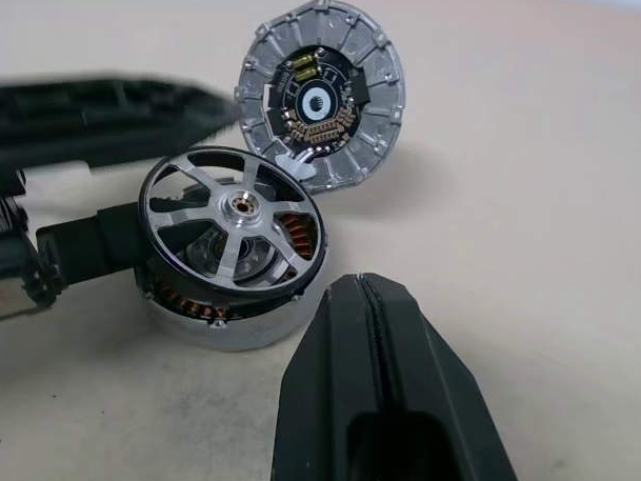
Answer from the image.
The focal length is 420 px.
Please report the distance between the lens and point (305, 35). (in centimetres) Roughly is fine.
Estimated at 20 centimetres.

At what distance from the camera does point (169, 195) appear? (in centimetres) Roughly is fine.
Point (169, 195) sits about 19 centimetres away.

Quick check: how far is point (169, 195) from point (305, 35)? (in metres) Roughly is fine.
It comes to 0.10 metres.

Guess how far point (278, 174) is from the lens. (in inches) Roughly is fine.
The camera is 8 inches from point (278, 174).

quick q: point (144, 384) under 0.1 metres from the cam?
No

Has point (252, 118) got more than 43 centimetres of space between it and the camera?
No

